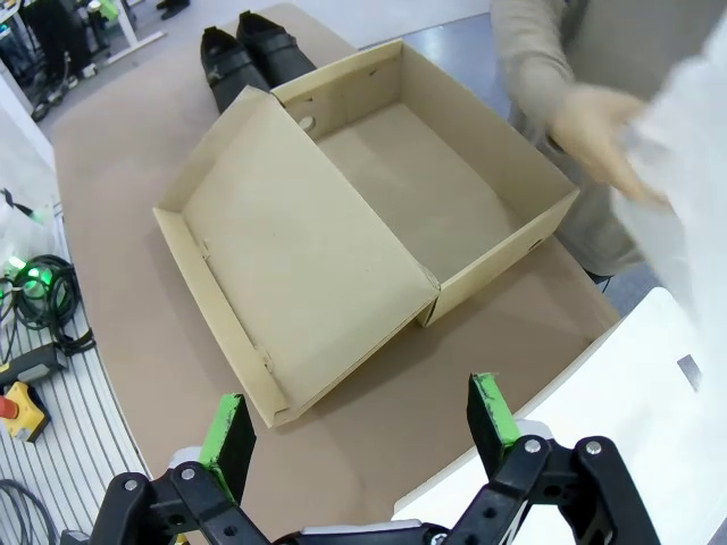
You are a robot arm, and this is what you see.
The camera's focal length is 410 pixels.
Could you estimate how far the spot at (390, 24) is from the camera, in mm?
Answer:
2206
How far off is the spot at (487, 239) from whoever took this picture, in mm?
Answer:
516
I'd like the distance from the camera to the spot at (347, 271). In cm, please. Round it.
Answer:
40
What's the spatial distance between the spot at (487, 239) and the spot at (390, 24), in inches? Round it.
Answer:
90
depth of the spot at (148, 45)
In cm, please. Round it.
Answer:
227
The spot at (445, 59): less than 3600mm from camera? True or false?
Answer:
true
